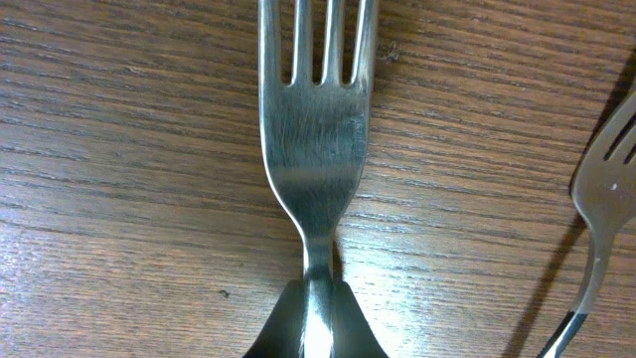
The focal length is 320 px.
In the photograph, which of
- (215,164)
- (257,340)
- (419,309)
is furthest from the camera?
(419,309)

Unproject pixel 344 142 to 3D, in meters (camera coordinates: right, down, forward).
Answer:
(0.007, -0.008, 0.078)

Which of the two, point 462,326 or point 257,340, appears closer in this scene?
point 257,340

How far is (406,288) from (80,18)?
0.362 ft

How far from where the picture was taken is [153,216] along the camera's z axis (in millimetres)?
87

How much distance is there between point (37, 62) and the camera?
0.072 metres

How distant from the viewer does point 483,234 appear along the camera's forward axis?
0.312ft

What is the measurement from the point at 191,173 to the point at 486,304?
0.100 meters

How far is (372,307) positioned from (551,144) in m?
0.070

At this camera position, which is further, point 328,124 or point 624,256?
point 624,256

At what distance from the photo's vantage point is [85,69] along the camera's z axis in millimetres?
73

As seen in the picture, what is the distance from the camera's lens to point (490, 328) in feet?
0.358

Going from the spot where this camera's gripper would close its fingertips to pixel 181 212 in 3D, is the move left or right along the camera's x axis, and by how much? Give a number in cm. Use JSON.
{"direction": "left", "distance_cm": 3.6}

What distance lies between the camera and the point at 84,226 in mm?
87

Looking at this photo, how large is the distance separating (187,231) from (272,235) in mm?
24

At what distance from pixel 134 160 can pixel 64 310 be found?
0.055 meters

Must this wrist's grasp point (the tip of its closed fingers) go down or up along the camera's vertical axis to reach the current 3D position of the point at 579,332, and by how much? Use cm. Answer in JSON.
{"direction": "down", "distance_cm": 2.0}

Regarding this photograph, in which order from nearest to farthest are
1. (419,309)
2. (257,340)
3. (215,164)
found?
(257,340), (215,164), (419,309)

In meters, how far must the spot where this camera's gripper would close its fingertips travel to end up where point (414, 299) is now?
0.033

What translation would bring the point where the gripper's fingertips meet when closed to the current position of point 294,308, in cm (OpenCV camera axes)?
(-0.5, -0.5, -2.0)

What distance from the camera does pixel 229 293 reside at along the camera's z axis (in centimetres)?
9.7

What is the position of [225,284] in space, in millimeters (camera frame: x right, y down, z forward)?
(-27, 32, 96)

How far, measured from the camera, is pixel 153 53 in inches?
2.88

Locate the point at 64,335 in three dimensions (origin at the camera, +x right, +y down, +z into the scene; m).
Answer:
(-0.078, 0.049, 0.099)

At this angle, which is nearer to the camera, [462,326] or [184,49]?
[184,49]

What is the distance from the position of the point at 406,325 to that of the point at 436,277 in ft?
0.066

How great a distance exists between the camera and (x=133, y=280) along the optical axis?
94mm
